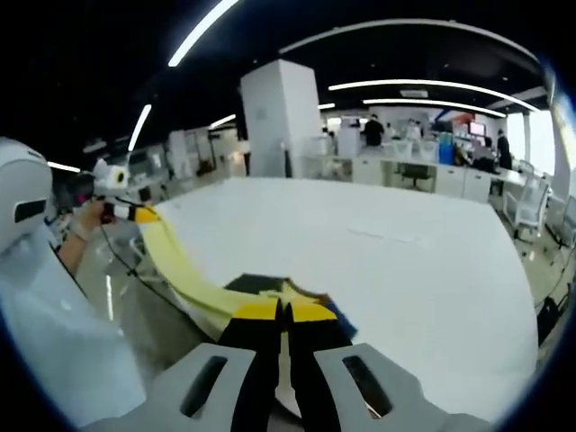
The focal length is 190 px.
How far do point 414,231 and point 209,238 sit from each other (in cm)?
82.4

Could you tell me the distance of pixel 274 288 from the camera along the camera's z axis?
461mm

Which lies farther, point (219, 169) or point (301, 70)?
point (219, 169)

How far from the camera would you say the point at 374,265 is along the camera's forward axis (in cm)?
47.8

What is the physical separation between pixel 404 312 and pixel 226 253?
0.57 metres

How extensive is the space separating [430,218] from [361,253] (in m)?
0.42

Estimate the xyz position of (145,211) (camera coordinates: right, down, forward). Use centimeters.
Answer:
(-27.2, -1.0, 30.0)

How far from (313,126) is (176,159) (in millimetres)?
4260

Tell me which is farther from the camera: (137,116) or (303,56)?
(137,116)

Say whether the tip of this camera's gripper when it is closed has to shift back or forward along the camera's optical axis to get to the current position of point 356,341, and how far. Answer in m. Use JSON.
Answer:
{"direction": "forward", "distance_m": 0.157}

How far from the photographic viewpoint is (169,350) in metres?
0.28

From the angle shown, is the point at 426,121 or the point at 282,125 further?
the point at 426,121

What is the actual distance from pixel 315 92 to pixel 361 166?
199.3cm

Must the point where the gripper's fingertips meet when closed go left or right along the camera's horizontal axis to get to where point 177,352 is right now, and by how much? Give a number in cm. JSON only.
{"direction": "left", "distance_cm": 24.2}

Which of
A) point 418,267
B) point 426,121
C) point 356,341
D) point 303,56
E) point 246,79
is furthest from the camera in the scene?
point 426,121

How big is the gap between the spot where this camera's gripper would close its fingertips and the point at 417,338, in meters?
0.32

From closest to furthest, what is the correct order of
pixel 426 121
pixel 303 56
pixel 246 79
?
pixel 303 56 → pixel 246 79 → pixel 426 121

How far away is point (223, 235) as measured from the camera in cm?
78.3

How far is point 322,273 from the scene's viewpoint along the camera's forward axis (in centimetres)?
49.1

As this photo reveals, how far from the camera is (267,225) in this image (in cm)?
81.5

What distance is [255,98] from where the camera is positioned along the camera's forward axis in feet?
9.79

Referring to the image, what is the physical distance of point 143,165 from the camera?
4.42m

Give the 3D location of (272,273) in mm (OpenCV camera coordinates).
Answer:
(-36, 161, 522)

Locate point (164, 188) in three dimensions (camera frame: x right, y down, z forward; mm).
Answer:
(-3523, -801, 4739)

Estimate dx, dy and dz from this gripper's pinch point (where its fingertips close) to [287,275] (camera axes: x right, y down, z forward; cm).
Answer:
(-0.5, 10.7, 37.4)

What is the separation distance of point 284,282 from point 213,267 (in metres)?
0.25

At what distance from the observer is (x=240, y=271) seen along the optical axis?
0.54 meters
